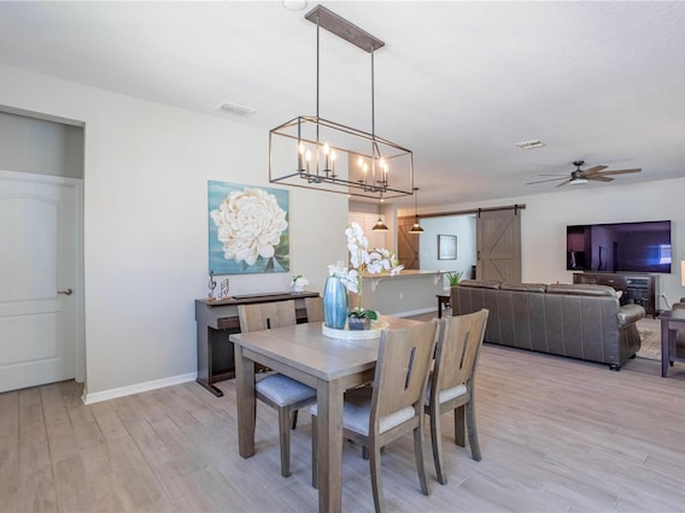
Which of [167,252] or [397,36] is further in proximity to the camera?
[167,252]

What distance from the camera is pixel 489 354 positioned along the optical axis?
4.64 metres

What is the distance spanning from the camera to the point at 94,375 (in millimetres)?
3209

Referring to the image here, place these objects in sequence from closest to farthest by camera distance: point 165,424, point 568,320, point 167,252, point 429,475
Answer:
1. point 429,475
2. point 165,424
3. point 167,252
4. point 568,320

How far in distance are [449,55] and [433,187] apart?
5.01 metres

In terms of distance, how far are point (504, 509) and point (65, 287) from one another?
155 inches

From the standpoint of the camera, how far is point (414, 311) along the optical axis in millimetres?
7794

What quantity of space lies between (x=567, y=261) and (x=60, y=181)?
341 inches

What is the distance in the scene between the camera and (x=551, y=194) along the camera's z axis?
8386mm

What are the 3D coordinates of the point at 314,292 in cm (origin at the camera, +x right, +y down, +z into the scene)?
(-33, 42, 452)

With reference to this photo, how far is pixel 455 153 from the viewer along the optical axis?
5252 mm

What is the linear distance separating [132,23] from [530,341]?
15.8 ft

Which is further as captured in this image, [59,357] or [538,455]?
[59,357]

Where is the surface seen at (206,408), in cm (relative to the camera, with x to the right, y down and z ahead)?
(-108, 121, 307)

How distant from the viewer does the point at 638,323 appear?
6541 mm

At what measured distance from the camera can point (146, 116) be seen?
3468 mm

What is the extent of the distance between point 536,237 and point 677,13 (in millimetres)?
6926

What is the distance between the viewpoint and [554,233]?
841cm

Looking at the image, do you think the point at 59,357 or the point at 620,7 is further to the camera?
the point at 59,357

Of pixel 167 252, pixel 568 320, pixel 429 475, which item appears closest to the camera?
pixel 429 475

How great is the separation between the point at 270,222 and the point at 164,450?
2.44m

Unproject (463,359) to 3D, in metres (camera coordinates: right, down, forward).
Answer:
(0.69, 0.59, 2.21)

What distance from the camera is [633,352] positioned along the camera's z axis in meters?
4.37
